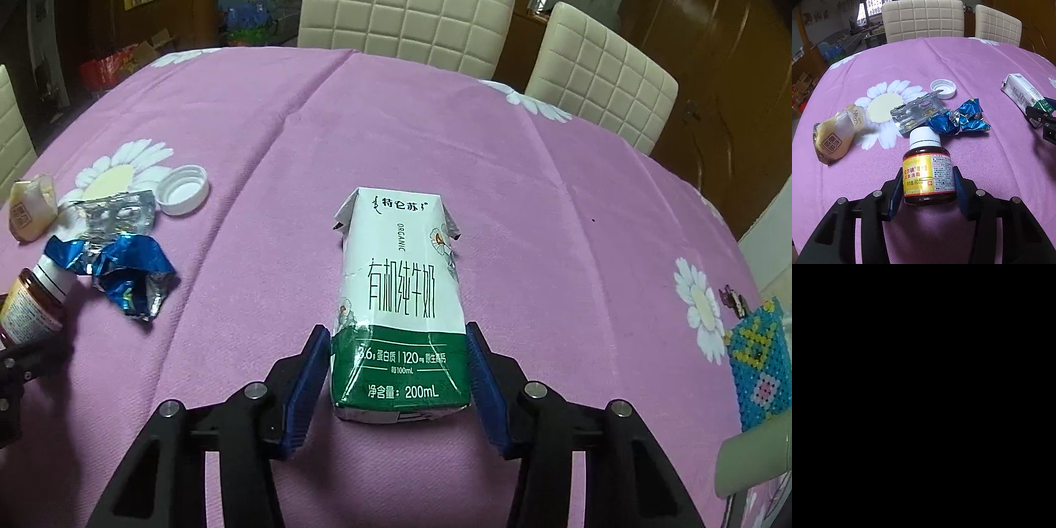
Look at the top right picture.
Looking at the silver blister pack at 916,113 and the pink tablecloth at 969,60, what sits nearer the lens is the silver blister pack.
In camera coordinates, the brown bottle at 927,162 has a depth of 3.7 inches.
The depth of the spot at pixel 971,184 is 3.3 inches.
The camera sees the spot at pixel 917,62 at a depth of 10.0 inches.
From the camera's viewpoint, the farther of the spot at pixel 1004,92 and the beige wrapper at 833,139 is the spot at pixel 1004,92.
